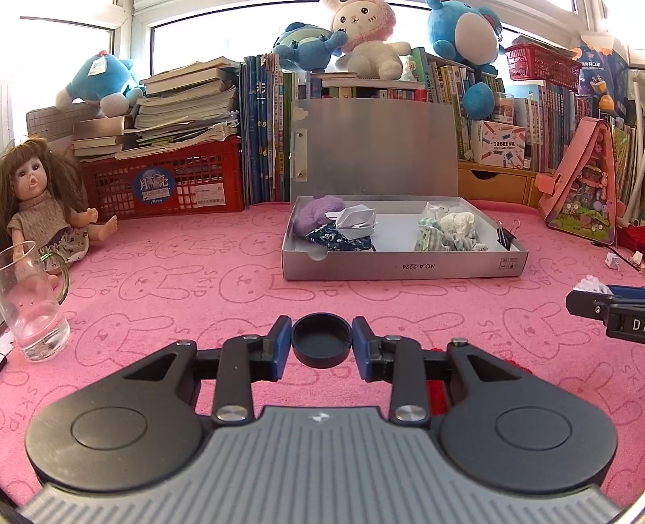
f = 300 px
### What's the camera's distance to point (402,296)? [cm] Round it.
I'd say 30 centimetres.

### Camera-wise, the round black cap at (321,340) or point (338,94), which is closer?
The round black cap at (321,340) is closest.

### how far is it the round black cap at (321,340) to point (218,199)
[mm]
approx 480 millimetres

